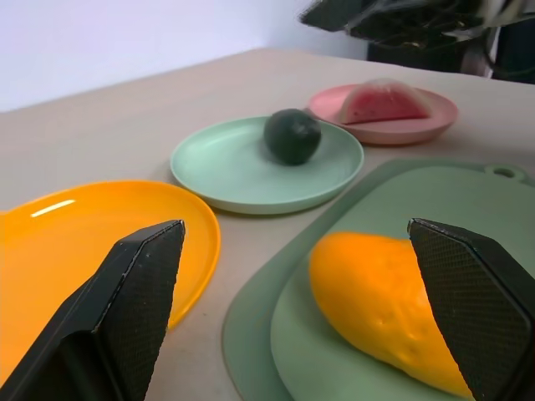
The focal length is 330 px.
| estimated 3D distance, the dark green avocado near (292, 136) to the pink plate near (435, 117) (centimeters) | 20.2 |
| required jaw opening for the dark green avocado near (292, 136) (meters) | 0.059 |
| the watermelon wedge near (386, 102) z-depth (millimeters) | 385 |
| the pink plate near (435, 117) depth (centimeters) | 40.2 |
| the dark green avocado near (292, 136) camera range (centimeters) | 32.1 |
